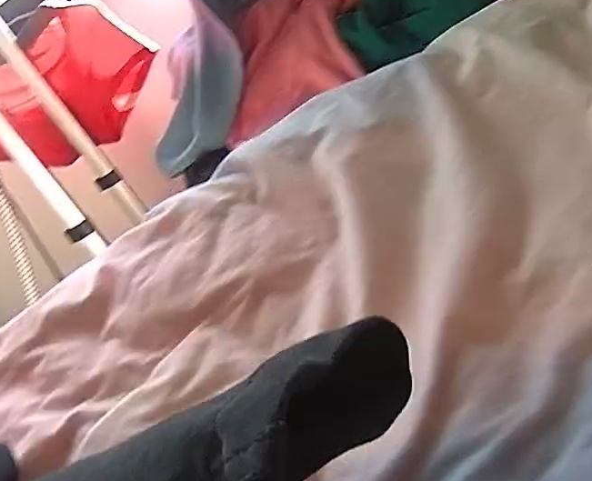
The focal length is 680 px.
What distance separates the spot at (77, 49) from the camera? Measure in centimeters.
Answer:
121.3 cm
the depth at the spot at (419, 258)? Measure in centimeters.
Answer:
38.2 cm
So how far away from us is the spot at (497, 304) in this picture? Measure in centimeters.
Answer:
32.7 cm
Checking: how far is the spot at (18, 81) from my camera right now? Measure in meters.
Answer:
1.220 m
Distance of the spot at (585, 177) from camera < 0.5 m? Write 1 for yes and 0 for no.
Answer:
1
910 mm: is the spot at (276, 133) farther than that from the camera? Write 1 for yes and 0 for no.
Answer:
0
